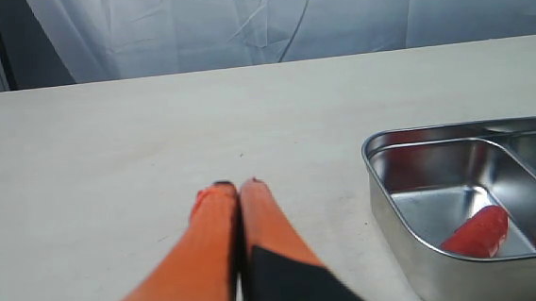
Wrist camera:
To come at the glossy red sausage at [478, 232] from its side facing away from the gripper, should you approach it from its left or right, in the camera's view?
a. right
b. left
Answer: a
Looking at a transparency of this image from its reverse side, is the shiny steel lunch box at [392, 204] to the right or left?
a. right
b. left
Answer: b
